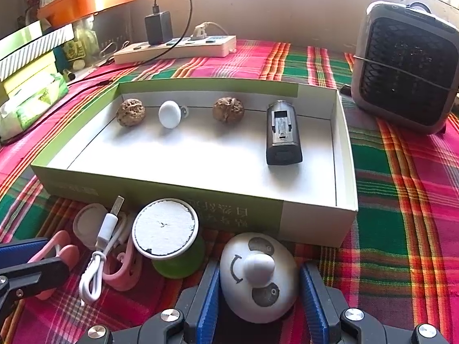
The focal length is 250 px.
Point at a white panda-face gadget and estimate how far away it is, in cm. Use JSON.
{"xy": [259, 281], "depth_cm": 10.4}
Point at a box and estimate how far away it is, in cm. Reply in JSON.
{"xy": [318, 212], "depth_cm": 12.1}
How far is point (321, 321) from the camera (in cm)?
7.6
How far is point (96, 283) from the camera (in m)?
0.101
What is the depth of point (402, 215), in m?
0.158
